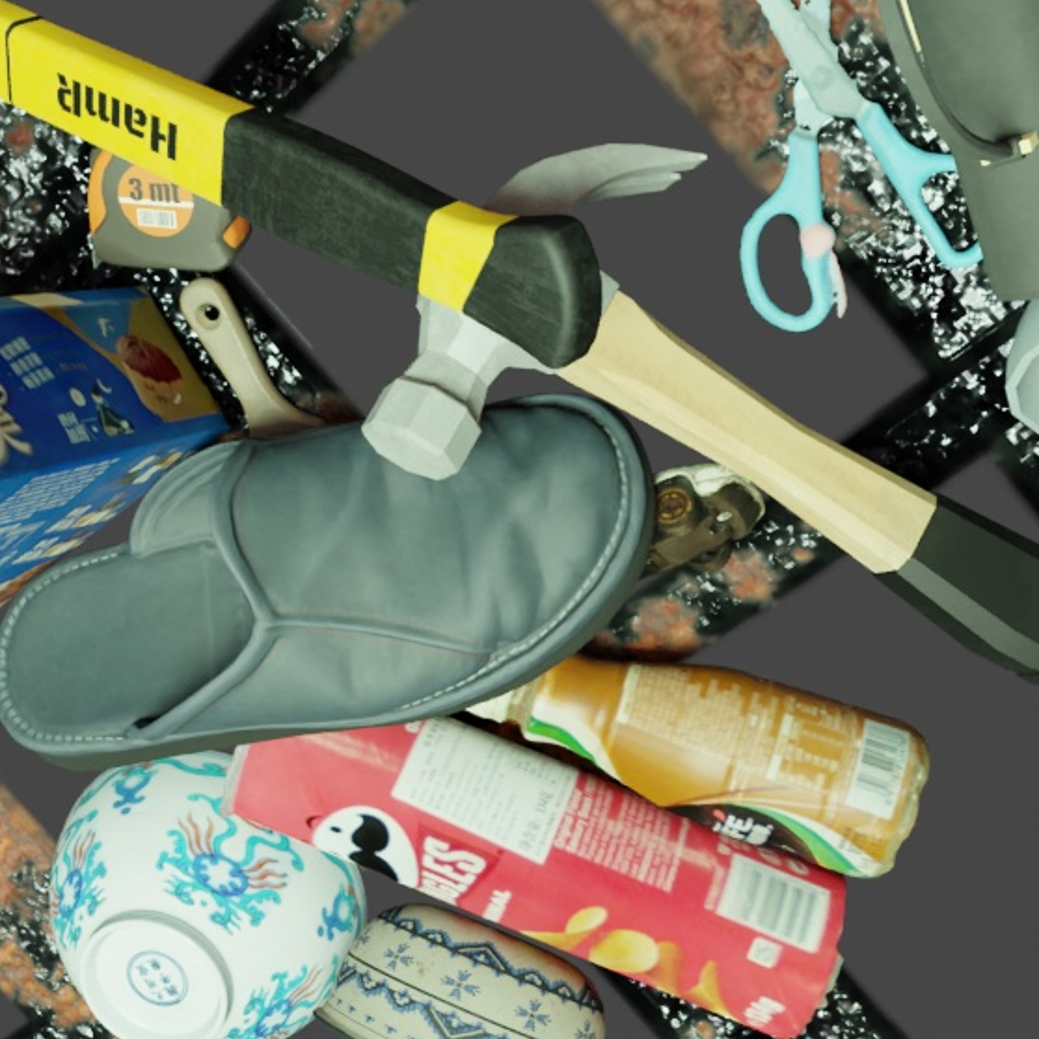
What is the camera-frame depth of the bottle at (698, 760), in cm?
63.0
